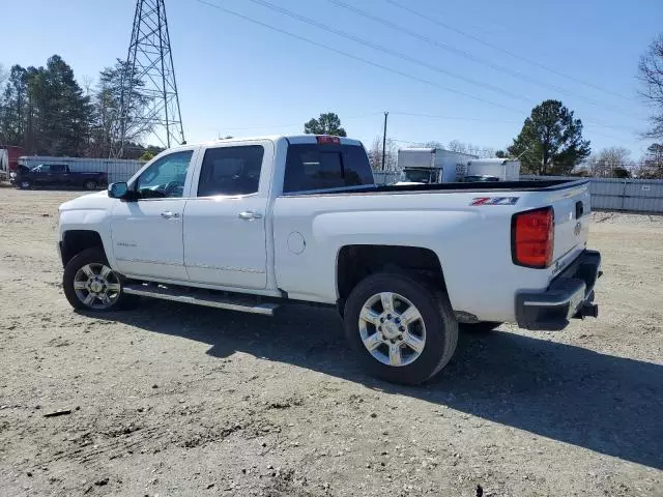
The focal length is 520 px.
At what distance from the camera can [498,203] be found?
3.57 metres

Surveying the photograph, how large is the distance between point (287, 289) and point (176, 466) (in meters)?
1.97

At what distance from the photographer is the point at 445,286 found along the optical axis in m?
4.00

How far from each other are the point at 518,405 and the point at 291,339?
2364 millimetres

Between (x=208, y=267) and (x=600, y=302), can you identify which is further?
(x=600, y=302)

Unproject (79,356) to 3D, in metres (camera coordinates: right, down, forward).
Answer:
(-2.32, 0.99, 4.76)

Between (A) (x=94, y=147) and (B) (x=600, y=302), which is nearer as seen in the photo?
(B) (x=600, y=302)

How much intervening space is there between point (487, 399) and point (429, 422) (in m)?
0.66

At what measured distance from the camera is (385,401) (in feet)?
12.8

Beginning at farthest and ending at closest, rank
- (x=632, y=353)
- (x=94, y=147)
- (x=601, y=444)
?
(x=94, y=147) > (x=632, y=353) > (x=601, y=444)

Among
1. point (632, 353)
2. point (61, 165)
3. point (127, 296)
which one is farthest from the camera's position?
point (61, 165)

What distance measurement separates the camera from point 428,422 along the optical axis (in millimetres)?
3568

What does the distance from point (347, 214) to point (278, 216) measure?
73cm

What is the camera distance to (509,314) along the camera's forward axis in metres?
3.67

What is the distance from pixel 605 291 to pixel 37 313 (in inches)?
304

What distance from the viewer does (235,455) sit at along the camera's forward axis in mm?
3137

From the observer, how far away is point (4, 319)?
229 inches

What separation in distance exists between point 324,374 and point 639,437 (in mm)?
2329

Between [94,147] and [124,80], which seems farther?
[94,147]

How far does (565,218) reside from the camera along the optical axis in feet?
12.9

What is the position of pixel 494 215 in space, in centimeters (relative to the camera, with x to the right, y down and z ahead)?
(112, -22, 357)

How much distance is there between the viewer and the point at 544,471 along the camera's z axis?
299 cm

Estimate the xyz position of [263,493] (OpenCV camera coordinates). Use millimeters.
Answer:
(-364, 1314, 2777)
